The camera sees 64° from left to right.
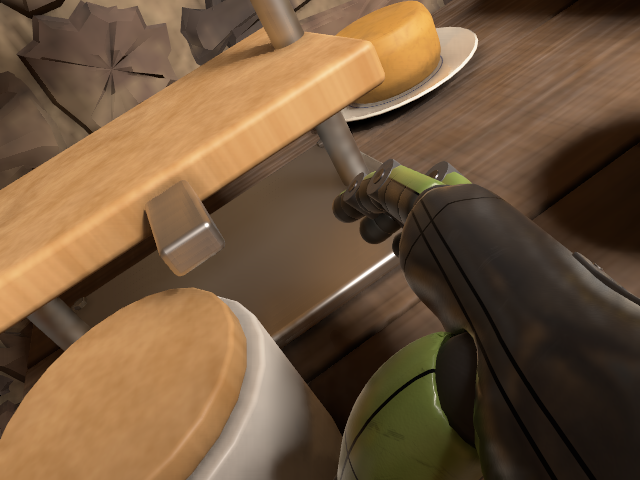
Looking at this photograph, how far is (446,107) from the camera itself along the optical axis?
0.45 m

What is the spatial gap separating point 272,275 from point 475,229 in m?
0.24

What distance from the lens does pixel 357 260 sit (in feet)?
1.04

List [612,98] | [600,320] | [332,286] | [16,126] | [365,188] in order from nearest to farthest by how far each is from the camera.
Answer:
[600,320] < [365,188] < [332,286] < [612,98] < [16,126]

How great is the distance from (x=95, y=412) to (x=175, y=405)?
37mm

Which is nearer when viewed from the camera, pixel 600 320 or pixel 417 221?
pixel 600 320

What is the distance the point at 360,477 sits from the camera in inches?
4.20

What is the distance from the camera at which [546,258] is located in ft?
0.33

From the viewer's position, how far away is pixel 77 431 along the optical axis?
0.18 metres

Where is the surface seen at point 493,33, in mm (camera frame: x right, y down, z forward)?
(175, -208, 521)

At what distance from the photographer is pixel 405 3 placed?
506 mm

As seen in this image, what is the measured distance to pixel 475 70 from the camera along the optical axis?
1.557ft

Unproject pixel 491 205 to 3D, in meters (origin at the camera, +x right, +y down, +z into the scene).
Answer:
(0.041, -0.008, 0.123)

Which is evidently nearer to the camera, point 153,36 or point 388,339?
point 388,339

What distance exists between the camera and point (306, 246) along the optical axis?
0.35 metres

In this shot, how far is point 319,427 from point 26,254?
15.8 cm

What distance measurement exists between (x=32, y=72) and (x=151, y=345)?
1.465 ft

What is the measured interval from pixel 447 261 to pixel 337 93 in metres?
0.17

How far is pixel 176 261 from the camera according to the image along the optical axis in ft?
0.66

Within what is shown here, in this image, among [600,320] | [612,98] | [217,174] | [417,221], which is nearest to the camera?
[600,320]

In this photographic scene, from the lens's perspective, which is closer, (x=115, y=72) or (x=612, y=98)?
(x=612, y=98)

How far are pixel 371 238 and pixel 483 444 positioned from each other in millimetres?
150

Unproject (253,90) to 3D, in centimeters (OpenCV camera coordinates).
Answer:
(-3.7, -8.2, 28.4)
